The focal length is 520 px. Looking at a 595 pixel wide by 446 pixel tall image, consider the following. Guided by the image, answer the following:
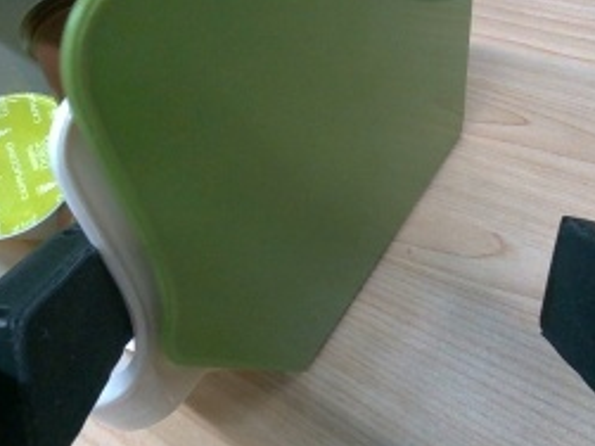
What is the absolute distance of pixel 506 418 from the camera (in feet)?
0.471

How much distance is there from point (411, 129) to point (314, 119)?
0.060 m

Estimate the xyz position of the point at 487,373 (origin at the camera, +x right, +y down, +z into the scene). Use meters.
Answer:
(0.056, 0.044, 0.152)

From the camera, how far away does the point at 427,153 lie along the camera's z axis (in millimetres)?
184

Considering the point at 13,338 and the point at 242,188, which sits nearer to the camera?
the point at 13,338

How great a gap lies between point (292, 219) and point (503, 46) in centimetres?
18.1

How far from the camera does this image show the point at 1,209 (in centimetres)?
15.9

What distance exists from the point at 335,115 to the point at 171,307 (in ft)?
0.199

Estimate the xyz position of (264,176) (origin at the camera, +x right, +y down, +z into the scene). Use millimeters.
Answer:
(-7, -9, 104)

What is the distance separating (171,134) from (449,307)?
0.392 feet

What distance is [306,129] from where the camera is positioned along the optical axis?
0.363 feet

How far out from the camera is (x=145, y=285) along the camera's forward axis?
84 millimetres

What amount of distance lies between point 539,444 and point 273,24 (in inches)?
4.94

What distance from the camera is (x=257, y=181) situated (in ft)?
0.335

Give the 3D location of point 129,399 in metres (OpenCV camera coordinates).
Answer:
(-0.031, 0.032, 0.094)

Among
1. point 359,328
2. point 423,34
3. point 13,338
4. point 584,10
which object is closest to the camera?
point 13,338

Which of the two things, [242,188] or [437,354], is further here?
[437,354]

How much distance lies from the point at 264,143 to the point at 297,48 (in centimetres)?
1.9

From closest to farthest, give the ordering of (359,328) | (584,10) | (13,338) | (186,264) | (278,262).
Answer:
(13,338) → (186,264) → (278,262) → (359,328) → (584,10)

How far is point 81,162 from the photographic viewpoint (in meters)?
0.066

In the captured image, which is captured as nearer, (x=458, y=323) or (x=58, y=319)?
(x=58, y=319)

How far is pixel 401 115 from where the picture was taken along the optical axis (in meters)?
0.152

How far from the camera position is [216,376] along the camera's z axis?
0.167m
